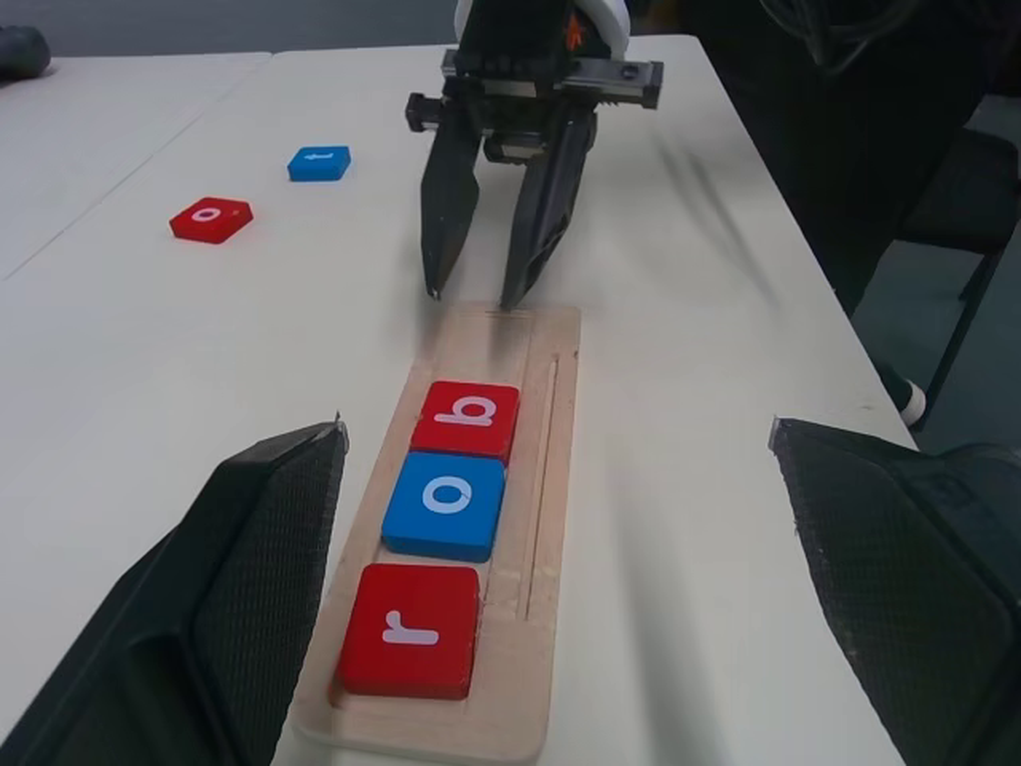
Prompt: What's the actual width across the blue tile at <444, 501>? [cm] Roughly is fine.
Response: around 3 centimeters

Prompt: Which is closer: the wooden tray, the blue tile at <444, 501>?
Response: the blue tile

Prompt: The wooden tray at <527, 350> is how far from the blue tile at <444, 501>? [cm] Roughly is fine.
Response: around 8 centimeters

